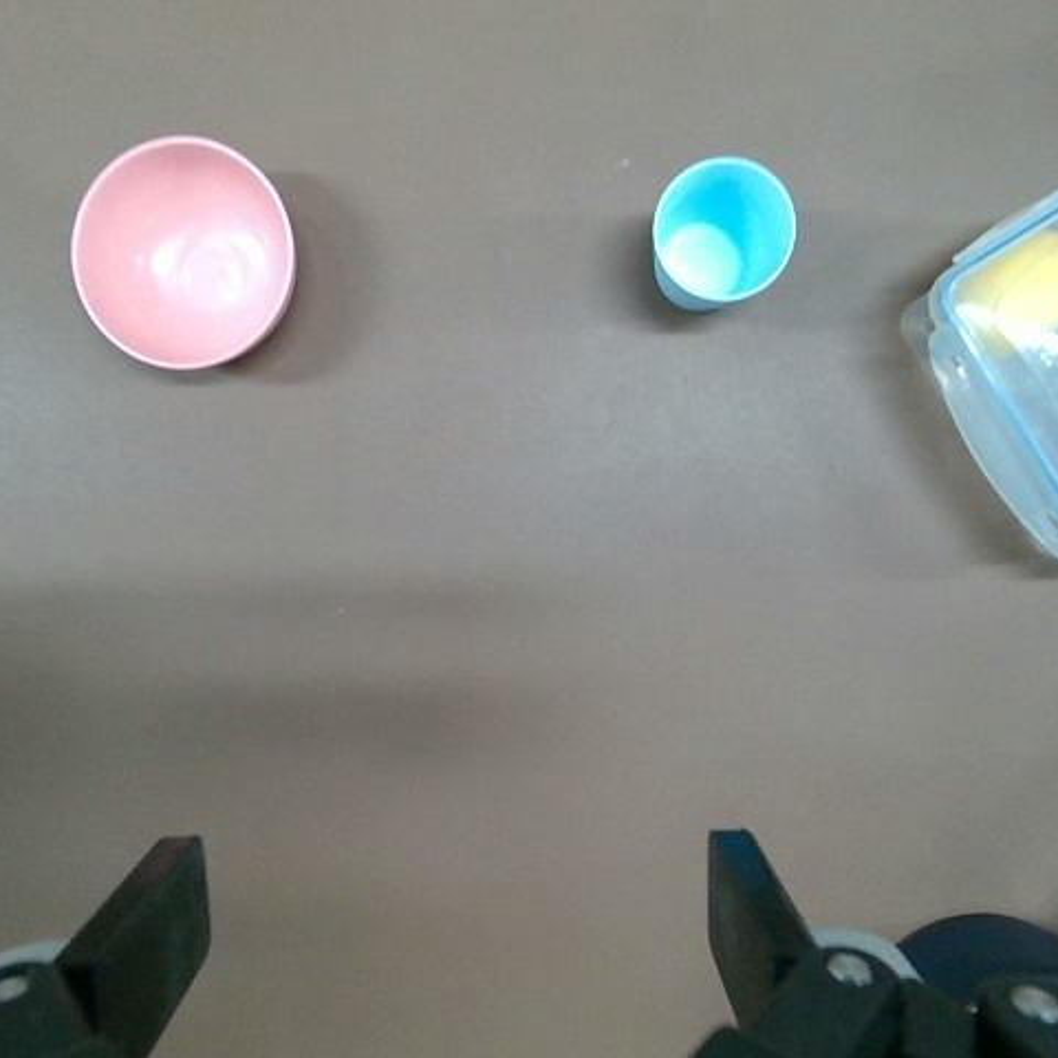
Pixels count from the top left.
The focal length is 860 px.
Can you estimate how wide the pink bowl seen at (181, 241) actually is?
approximately 13.1 centimeters
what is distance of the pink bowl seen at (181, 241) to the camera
approximately 53.8 centimeters
